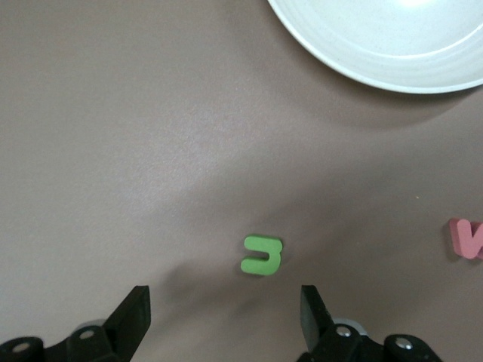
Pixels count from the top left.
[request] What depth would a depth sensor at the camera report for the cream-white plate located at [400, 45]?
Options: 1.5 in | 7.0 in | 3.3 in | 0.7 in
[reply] 7.0 in
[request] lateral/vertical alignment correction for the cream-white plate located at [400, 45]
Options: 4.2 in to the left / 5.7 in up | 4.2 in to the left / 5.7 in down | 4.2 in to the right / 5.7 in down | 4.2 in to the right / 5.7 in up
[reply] 4.2 in to the right / 5.7 in up
